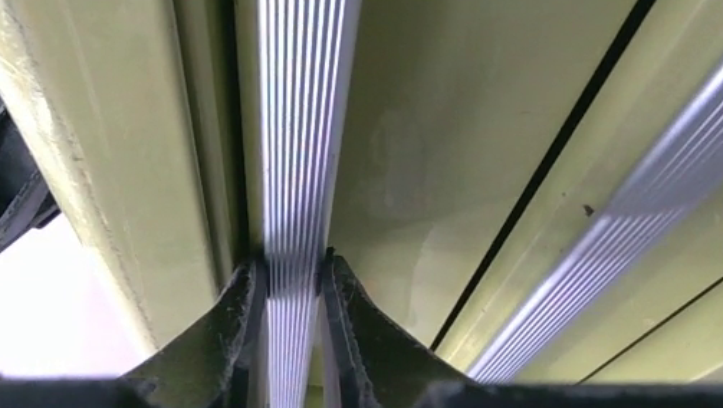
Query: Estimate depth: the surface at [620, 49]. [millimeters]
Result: The camera is 105 mm from the surface at [620, 49].
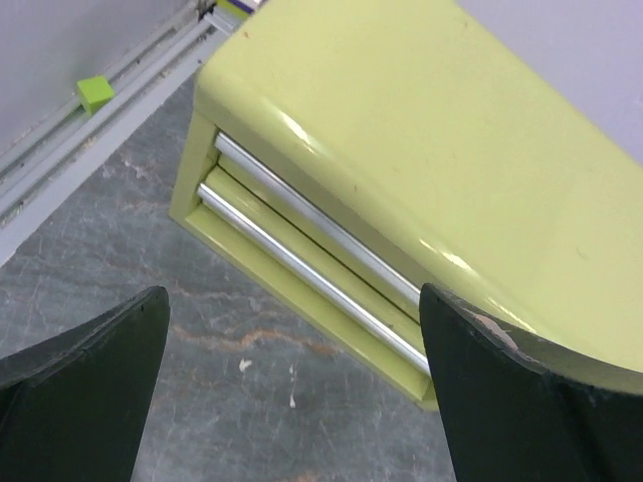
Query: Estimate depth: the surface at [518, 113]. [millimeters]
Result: The camera is 251 mm from the surface at [518, 113].
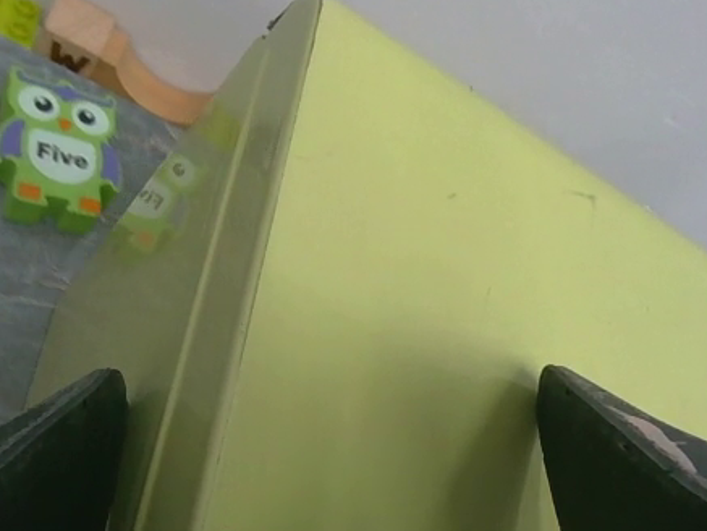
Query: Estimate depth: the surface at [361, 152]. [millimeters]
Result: The camera is 141 mm from the surface at [361, 152].
